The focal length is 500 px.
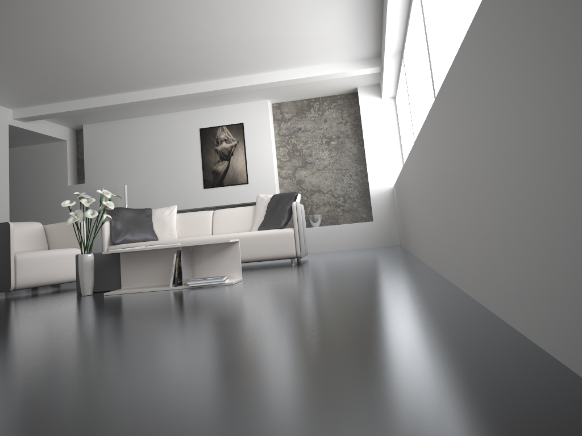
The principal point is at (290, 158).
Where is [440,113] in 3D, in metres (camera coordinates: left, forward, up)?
(-0.66, 2.21, 0.20)

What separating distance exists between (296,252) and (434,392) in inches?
176

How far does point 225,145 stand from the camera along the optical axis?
8123mm

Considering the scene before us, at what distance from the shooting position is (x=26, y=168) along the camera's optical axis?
8.66 metres

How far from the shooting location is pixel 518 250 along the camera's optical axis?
125cm

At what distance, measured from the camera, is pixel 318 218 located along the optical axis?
7.77 meters

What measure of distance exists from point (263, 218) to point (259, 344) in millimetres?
4452

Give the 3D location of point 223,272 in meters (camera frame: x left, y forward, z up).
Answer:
(0.52, 3.85, -0.88)

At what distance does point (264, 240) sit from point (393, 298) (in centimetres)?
334

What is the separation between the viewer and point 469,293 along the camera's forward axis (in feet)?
6.66

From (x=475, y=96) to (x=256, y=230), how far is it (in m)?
4.59

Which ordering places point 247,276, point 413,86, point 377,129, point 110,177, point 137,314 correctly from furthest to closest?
point 110,177 > point 377,129 > point 413,86 > point 247,276 > point 137,314

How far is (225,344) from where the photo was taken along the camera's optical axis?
1.52m

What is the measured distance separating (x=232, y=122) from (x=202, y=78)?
1518mm

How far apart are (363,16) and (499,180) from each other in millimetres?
4215

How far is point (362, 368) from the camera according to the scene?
1130 mm

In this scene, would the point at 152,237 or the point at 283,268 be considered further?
the point at 152,237

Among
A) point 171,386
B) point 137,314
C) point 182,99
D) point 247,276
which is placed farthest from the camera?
point 182,99

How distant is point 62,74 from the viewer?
20.1ft

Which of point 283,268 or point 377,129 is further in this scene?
point 377,129

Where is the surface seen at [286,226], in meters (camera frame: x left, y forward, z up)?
(0.06, 5.82, -0.80)

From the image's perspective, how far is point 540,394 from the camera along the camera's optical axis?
86cm

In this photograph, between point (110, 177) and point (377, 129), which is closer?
point (377, 129)
